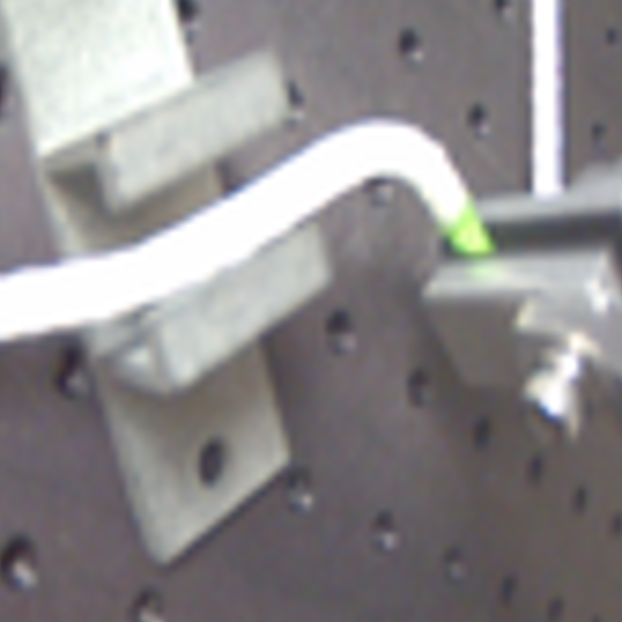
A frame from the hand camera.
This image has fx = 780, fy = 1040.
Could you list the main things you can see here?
There is a thick white cable with a green tip, a pale bracket with raised blocks, a grey fixture with a shiny screw-like part, a thin white vertical strand, and a dark board full of holes.
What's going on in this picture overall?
This is a blurry close-up of a dark surface dotted with holes, with some hardware on it. A white cable runs between the raised blocks of a pale bracket, then arches over and bends down toward a grey fixture on the right.
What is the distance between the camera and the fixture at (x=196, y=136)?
10.1 cm
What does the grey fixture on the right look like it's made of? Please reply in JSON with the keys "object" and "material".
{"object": "grey fixture on the right", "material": "metal"}
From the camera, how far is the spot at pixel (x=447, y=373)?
17.4 cm
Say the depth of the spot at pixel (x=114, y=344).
11.6 cm
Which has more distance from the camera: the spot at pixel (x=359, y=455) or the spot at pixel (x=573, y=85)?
the spot at pixel (x=573, y=85)
